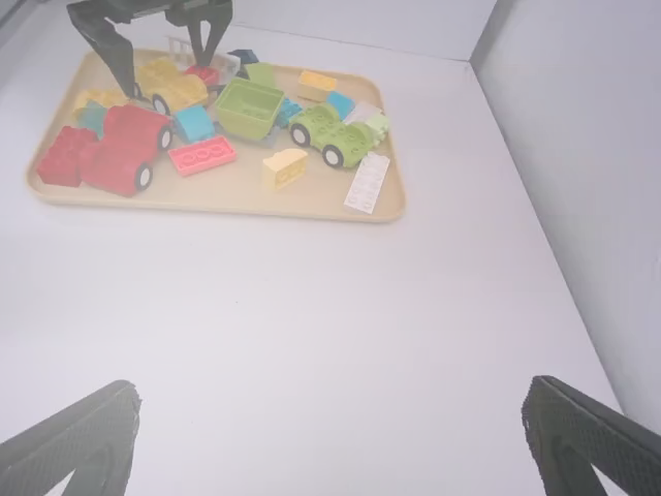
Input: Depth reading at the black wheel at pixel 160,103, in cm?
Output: about 45.6 centimeters
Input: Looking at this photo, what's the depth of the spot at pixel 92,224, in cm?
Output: about 37.3 centimeters
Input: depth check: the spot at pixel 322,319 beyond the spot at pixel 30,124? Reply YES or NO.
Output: NO
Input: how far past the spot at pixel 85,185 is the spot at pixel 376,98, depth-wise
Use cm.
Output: about 18.1 centimeters
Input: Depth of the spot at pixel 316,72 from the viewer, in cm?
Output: about 57.3 centimeters
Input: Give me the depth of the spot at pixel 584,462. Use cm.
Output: about 7.9 centimeters
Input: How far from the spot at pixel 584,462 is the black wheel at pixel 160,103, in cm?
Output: about 49.6 centimeters
